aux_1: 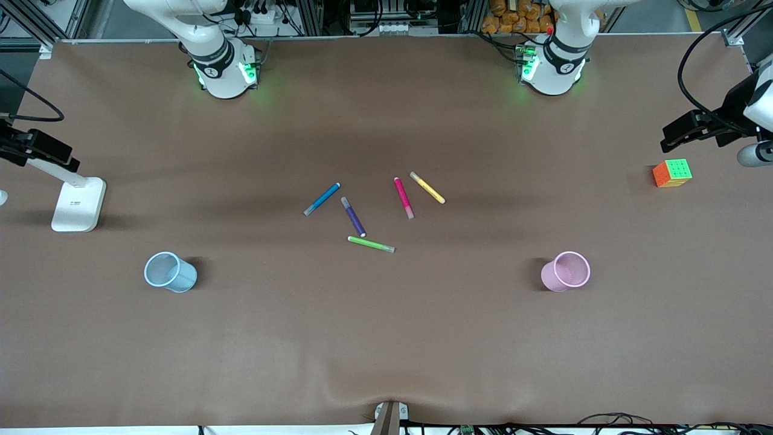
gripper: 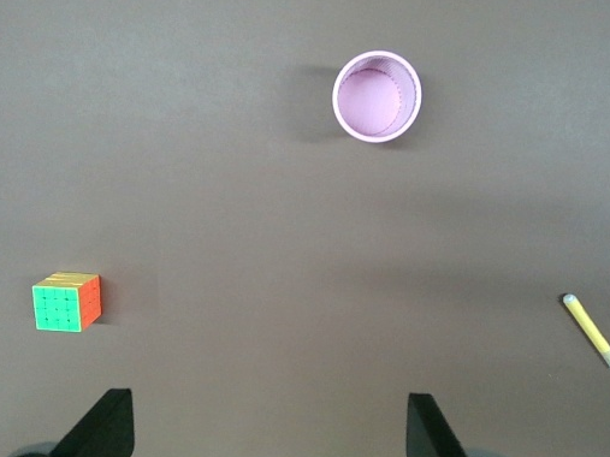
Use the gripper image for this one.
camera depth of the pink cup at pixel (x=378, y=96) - 572 mm
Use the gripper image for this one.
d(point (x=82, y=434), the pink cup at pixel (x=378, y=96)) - 522 mm
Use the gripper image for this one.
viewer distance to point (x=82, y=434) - 118 mm
